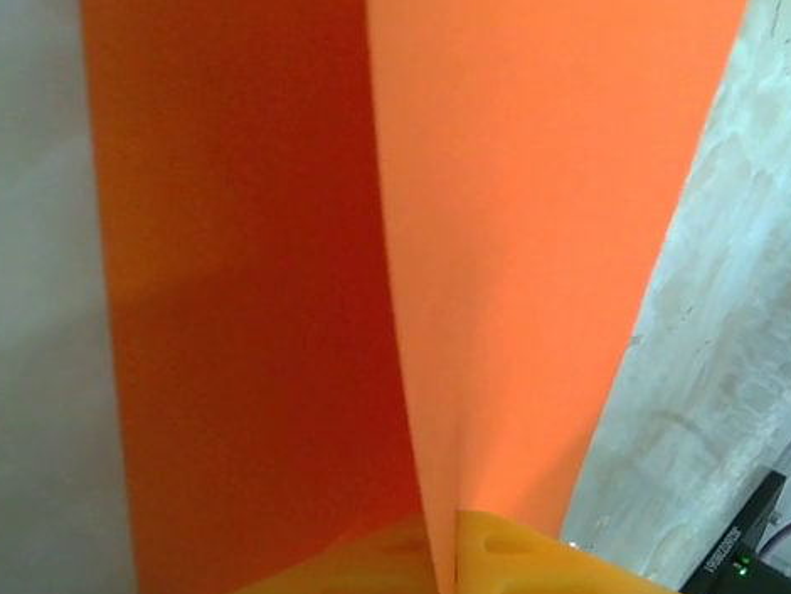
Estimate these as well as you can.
[request] Distance from the jaw tips to the thin bright orange paper sheet at x=450, y=160 along the approach axis in mm?
[reply] 7
[request] Tell me if the tool tip is pointed at the thin bright orange paper sheet at x=450, y=160 with no more than 30 mm of miss. Yes or no?
[reply] No.
